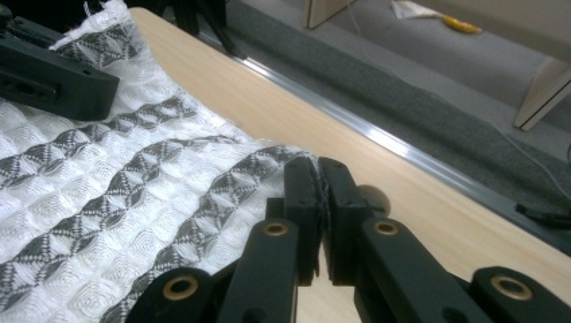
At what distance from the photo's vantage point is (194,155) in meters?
0.14

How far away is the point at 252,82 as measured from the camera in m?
0.45

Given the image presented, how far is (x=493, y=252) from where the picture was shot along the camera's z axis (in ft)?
1.01

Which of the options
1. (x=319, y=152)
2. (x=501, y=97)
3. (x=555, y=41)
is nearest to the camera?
(x=319, y=152)

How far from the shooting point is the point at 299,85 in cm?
143.2

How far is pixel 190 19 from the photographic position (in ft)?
4.86

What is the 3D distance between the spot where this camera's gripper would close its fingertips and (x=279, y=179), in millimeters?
13

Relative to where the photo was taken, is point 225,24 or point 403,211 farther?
point 225,24

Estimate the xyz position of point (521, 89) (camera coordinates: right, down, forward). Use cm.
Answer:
(122.9, -37.4, 150.8)

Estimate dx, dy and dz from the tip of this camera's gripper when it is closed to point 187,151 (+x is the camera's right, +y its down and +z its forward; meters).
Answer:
(-0.057, -0.012, 0.034)

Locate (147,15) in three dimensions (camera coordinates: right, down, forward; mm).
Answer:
(-255, -270, 538)

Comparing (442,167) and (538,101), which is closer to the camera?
(442,167)

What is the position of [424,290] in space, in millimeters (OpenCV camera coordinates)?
(24, 22, 50)

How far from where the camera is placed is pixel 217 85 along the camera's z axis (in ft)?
1.44

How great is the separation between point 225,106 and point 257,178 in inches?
12.07

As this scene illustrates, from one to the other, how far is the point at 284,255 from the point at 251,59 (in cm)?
157.4

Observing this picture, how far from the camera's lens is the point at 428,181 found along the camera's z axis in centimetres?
35.8

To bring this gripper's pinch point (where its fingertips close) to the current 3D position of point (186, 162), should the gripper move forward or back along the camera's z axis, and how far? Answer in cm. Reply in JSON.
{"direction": "forward", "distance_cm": 3.2}

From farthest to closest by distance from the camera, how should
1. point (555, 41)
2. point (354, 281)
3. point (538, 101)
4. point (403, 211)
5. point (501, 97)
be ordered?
point (501, 97) → point (538, 101) → point (555, 41) → point (403, 211) → point (354, 281)

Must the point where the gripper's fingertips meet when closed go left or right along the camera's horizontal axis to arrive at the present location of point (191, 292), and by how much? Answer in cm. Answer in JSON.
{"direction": "left", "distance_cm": 2.6}

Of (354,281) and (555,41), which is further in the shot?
(555,41)

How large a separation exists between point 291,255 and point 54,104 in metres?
0.12

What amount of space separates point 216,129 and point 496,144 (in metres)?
1.48

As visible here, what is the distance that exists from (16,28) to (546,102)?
5.373 feet

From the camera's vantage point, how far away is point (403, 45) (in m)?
1.67

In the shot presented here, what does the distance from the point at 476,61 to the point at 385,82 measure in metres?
0.61

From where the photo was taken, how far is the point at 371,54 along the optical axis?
159.7 centimetres
